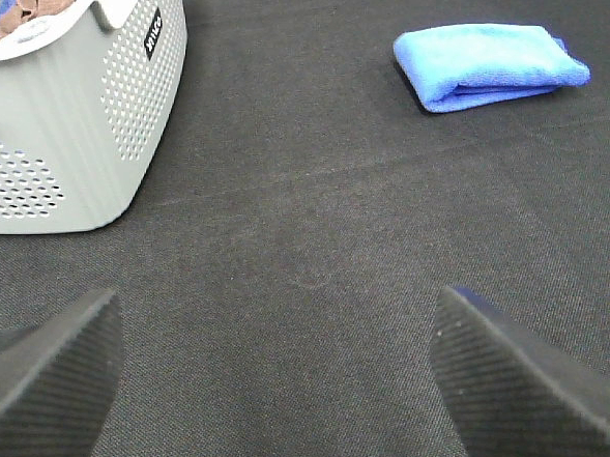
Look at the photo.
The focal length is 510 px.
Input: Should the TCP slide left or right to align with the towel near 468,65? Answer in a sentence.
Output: Aligning the TCP with the towel near 468,65 requires a shift to the right.
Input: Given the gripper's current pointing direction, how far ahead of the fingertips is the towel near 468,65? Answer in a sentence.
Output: The forward distance from the fingertips along the gripper's axis to the towel near 468,65 is 39.2 centimeters.
